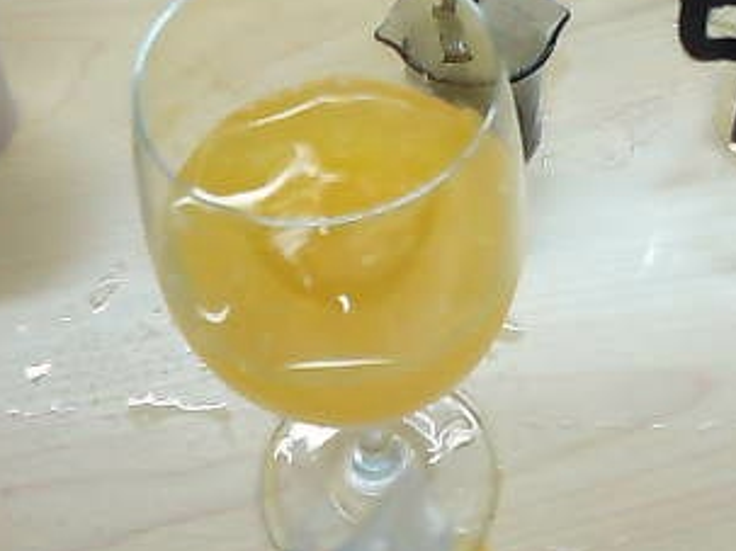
distance from camera to the point at column 508, row 530: 34.9 cm
lens-to-point at column 472, row 338 distance: 21.9 cm
the point at column 57, row 69 depth (from camera): 45.6 cm
the point at column 149, row 387 observed depth: 38.2 cm
lens-to-point at column 562, row 69 distance: 44.1 cm
